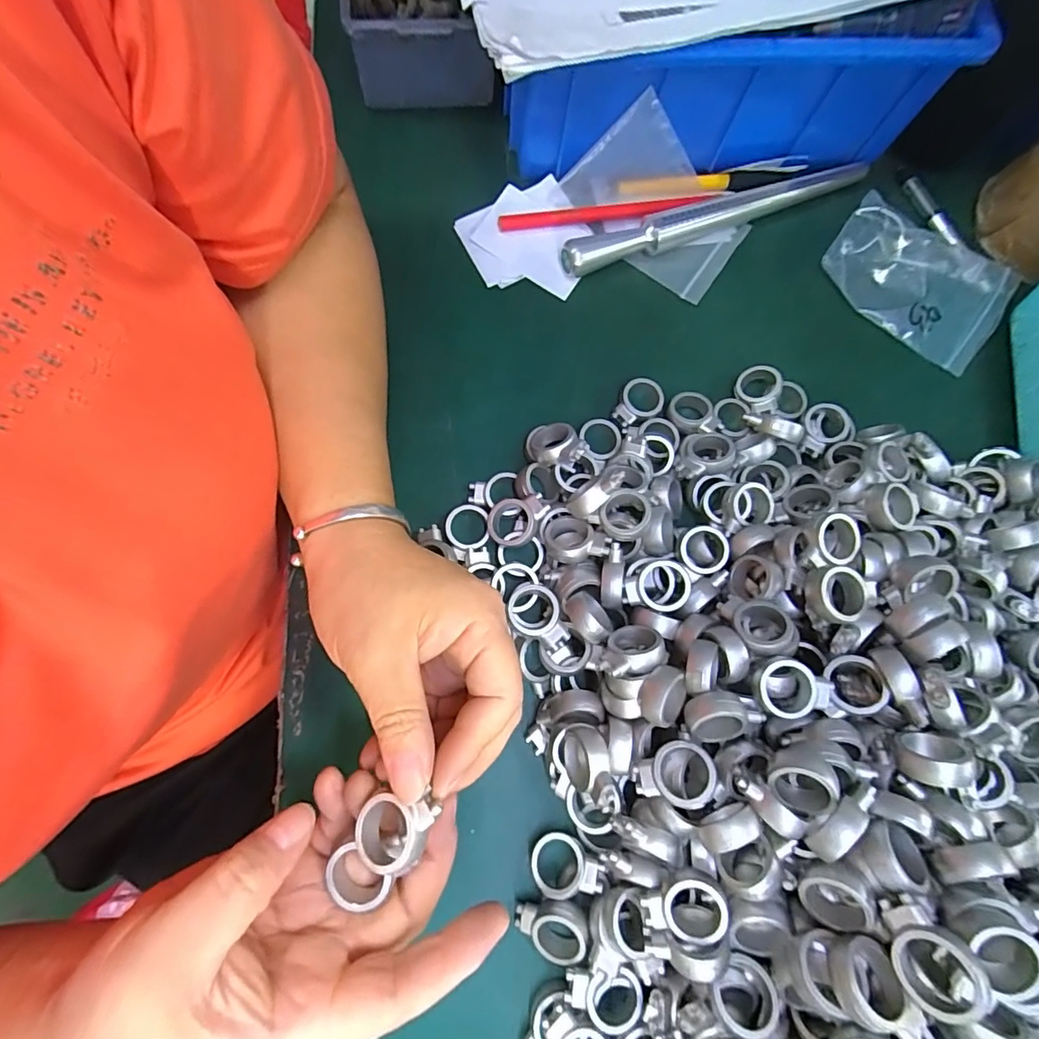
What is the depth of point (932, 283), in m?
0.338
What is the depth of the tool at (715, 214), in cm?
34.0
